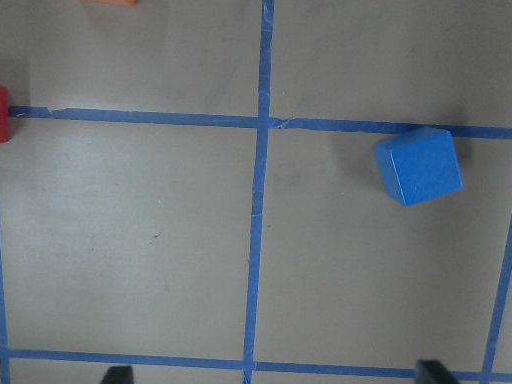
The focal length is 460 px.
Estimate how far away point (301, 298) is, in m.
0.442
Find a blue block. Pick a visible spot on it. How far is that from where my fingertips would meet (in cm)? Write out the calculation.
Where the fingertips would meet: at (271, 373), depth ≈ 16.0 cm
Blue block: at (419, 168), depth ≈ 36.3 cm
Ahead = object depth - fingertip depth = 36.3 - 16.0 = 20.3 cm
Right of the fingertips ≈ 13.1 cm
Down from the fingertips ≈ -8.9 cm
Total distance = √(ahead² + right² + down²) = √(20.3² + 13.1² + (-8.9)²) = 25.7 cm
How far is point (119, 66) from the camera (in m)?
0.398
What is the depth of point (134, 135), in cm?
41.1
